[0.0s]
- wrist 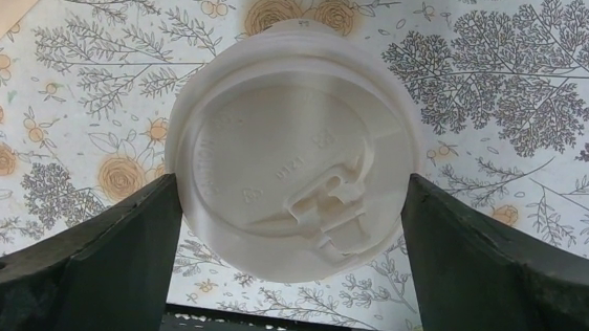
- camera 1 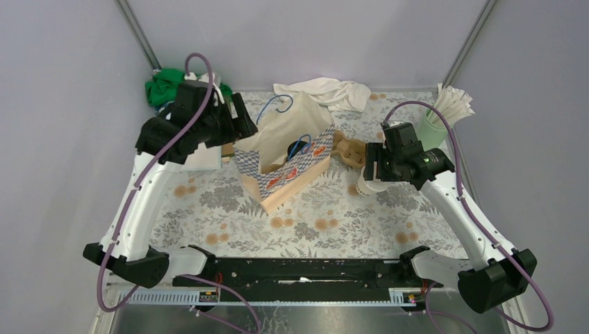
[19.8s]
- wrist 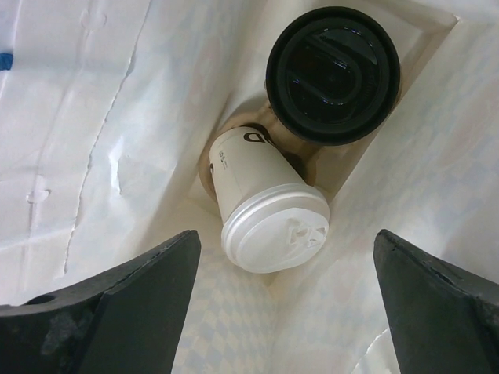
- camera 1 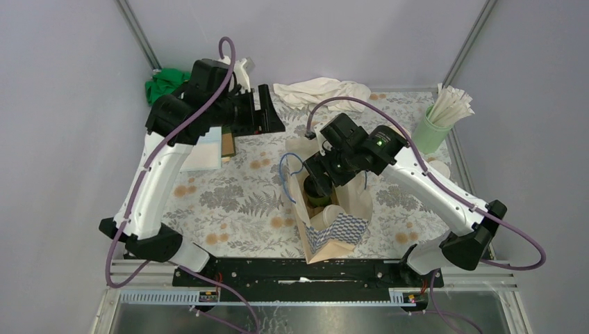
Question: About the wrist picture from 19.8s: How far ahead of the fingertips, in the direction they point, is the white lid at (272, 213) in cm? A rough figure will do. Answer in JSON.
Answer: {"value_cm": 6}

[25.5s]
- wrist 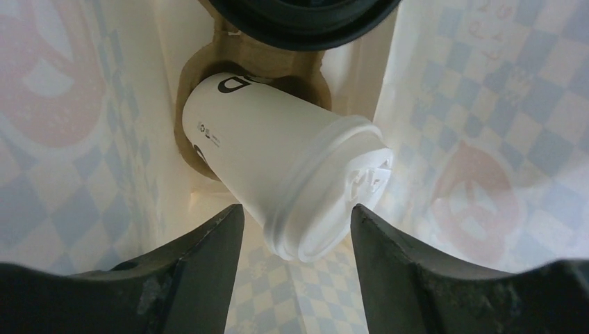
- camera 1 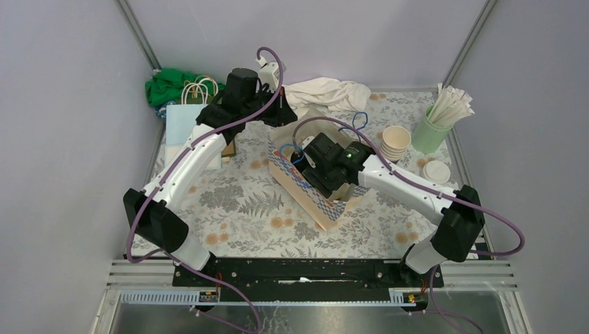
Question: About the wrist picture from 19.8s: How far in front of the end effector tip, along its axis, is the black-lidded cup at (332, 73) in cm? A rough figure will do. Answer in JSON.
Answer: {"value_cm": 11}

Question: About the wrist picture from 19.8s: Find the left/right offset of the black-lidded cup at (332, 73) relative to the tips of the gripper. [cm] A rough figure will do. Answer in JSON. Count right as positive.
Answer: {"right_cm": 3}

